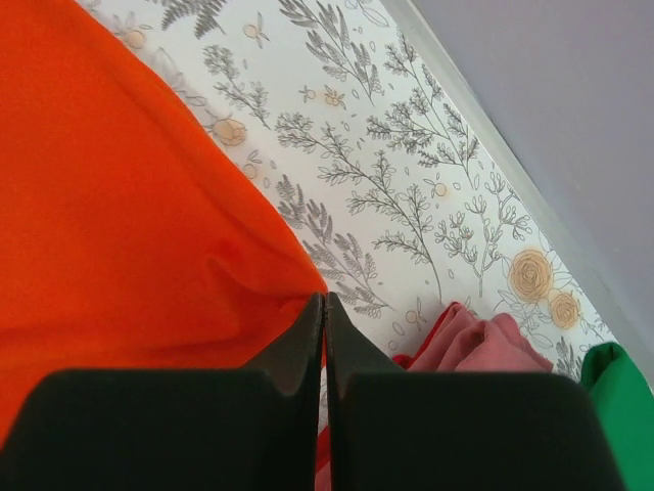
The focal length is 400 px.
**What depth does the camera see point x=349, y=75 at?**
10.3in

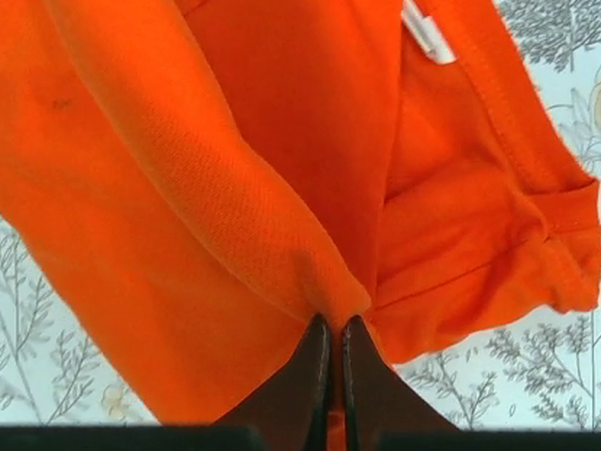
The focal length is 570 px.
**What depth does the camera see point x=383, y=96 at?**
9.8in

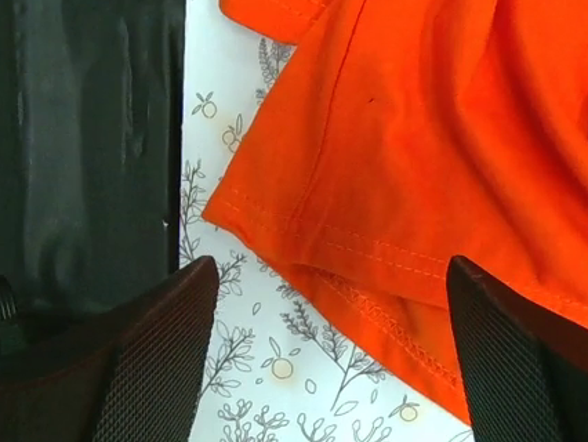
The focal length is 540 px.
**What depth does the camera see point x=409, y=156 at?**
7.5in

